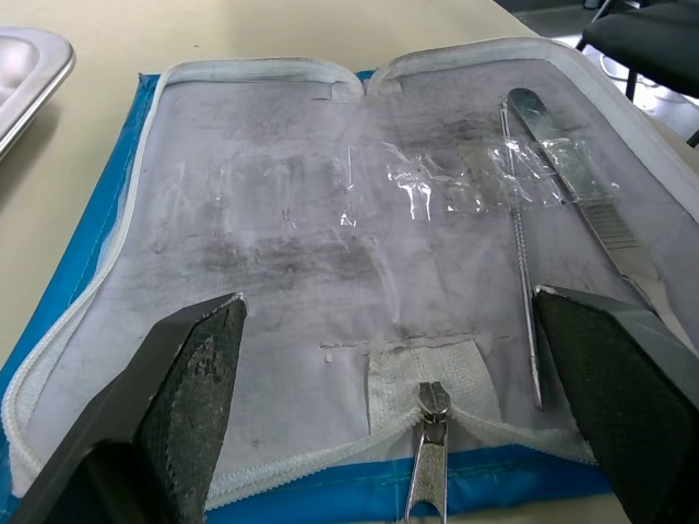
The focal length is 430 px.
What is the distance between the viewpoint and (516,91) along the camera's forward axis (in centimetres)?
16.5

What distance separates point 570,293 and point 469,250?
1.31 inches

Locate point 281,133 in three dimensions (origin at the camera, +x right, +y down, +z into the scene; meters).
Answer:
(-0.025, -0.047, 0.156)

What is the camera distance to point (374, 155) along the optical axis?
0.467ft

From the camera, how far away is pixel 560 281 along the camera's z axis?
0.109 meters

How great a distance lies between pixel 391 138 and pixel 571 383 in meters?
0.102

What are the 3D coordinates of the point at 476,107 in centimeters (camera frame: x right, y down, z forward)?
(4.8, -5.8, 16.1)

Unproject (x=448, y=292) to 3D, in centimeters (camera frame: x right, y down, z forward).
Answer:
(2.5, 0.8, 11.0)

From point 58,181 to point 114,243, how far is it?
0.160ft

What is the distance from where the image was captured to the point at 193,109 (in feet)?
0.544

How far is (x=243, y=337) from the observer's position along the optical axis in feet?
0.340

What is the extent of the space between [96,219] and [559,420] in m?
0.137

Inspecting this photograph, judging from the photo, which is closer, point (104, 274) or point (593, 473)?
point (593, 473)

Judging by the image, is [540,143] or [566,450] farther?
[540,143]

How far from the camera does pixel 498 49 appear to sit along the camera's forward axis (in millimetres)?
178

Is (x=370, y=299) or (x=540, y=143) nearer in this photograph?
(x=370, y=299)

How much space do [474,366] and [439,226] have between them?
0.042 meters

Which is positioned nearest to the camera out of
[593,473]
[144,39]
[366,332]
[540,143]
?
[593,473]

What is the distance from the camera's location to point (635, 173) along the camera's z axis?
132 mm

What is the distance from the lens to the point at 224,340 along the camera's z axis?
0.085m

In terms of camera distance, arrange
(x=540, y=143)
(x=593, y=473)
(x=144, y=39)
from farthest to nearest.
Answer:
(x=144, y=39) → (x=540, y=143) → (x=593, y=473)

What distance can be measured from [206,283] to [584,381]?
91 mm

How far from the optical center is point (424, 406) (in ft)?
0.291
